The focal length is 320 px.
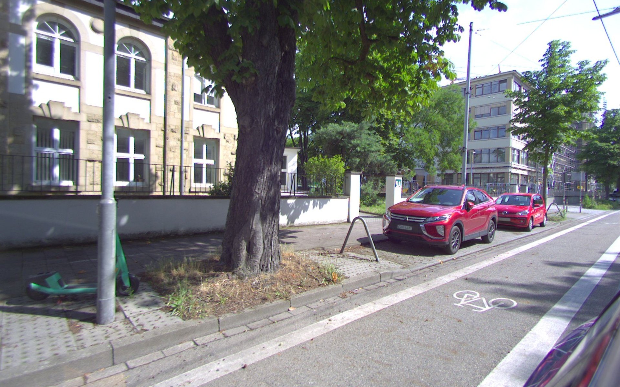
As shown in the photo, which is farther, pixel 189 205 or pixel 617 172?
pixel 617 172

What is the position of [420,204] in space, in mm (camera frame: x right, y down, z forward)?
(2907, 366, 8119)

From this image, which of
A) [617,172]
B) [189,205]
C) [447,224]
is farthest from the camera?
[617,172]

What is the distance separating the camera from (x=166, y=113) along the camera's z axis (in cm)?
1362

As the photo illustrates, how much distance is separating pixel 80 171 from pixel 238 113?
1014 centimetres

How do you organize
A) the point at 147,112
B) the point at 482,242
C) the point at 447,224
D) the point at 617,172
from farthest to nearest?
the point at 617,172
the point at 147,112
the point at 482,242
the point at 447,224

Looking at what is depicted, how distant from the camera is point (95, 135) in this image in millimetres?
12012

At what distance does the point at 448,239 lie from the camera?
24.6 feet

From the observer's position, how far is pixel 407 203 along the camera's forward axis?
8540 mm

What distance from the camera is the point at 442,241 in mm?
7433

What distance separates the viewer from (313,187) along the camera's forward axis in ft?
37.3

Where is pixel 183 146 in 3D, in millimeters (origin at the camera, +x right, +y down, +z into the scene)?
(-5399, -1820, 14146)

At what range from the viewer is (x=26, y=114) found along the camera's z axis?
10.7m

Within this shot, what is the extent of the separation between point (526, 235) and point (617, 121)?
4112 centimetres

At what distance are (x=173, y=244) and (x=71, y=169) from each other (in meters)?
7.76

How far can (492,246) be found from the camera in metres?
9.05

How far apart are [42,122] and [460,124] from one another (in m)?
30.0

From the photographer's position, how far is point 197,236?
8120mm

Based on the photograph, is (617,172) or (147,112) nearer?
(147,112)

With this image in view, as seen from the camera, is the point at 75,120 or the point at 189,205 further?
the point at 75,120

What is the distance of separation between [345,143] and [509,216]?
33.6ft

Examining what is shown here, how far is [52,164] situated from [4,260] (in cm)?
747

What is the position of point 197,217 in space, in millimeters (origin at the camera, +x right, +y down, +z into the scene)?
(-2835, 693, 8418)
